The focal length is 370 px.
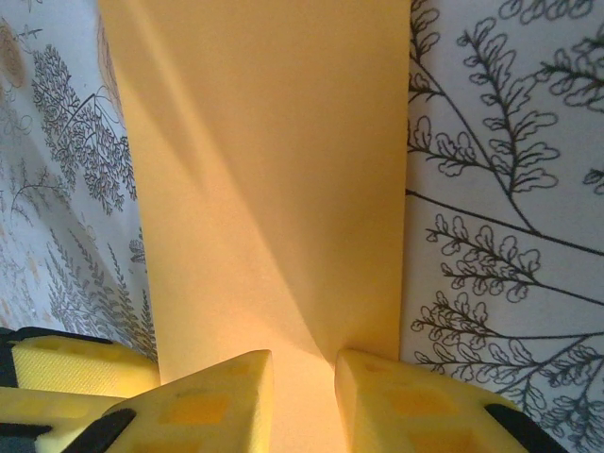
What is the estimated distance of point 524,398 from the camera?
0.218 ft

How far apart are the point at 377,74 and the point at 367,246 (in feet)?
0.110

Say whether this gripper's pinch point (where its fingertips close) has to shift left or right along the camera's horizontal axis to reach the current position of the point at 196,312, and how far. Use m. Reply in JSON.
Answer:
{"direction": "left", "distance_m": 0.039}

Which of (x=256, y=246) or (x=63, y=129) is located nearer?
(x=256, y=246)

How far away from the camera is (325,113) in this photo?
2.91 inches

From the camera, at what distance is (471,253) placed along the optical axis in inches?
2.55

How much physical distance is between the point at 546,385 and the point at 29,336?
19.0 cm

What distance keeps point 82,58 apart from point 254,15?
87mm

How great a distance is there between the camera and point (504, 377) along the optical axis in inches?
2.66

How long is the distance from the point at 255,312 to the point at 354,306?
1.38 inches

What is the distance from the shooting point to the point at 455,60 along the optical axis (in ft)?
0.189

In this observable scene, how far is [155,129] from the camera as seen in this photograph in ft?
0.370

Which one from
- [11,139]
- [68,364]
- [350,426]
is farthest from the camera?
[11,139]

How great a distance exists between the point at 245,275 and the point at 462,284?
0.059 meters

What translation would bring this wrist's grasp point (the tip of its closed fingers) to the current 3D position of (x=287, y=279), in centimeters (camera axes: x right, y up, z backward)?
(-0.6, 2.2, -0.1)

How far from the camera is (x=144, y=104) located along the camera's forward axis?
0.113m

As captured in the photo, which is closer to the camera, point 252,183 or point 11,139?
point 252,183

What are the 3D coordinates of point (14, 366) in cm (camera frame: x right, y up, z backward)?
(-11.8, -5.7, -14.8)

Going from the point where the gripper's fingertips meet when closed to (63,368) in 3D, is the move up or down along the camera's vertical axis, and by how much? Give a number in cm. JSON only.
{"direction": "down", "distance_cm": 2.4}

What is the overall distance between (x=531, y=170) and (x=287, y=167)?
48 mm

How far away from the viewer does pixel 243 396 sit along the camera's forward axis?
0.067 metres

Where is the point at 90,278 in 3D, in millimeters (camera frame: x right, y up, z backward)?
(-111, -27, -189)

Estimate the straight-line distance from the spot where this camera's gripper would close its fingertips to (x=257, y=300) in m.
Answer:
0.024

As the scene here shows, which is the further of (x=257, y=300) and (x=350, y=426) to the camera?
(x=257, y=300)

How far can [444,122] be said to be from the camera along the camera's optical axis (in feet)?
0.201

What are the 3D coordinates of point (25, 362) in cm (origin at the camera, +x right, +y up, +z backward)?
(-11.4, -5.6, -14.9)

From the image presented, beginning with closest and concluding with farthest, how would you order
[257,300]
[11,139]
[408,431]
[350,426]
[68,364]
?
[408,431], [350,426], [257,300], [68,364], [11,139]
